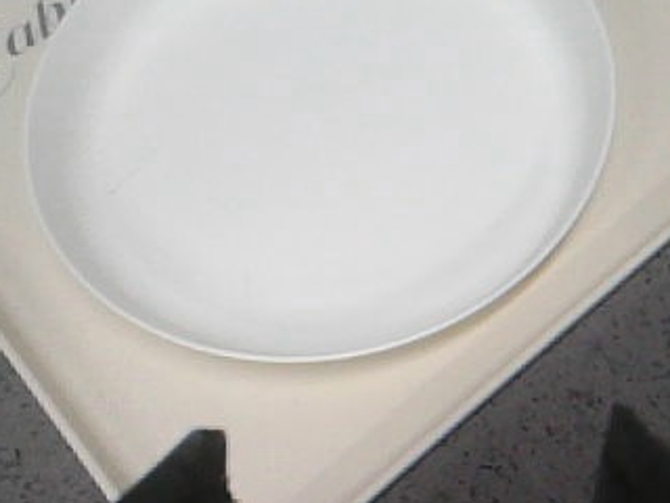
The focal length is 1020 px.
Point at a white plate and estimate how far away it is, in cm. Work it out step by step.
Location: (321, 116)
Endpoints: (28, 118), (612, 118)
Span in pixels = 612 - 28 = 584 px
Real span ≈ 18.4 cm
Distance from the camera = focal length × real span / span in pixels = 1020 × 18.4 / 584 = 32.1 cm
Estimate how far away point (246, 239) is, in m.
0.319
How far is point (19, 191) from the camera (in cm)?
33.7
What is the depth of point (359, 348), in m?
0.290
